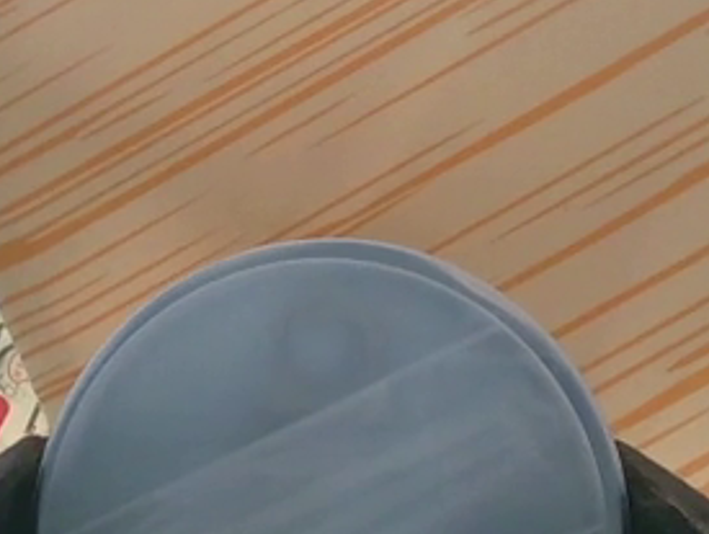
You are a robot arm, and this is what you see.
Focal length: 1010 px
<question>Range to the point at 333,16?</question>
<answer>Roughly 24.1cm.</answer>
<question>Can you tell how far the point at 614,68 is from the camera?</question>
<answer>Roughly 22.8cm.</answer>
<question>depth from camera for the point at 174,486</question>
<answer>Roughly 12.6cm.</answer>
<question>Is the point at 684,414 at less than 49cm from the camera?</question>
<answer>Yes.</answer>
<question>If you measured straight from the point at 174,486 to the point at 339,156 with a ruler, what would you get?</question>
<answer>Roughly 11.9cm.</answer>
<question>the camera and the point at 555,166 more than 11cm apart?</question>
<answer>Yes.</answer>
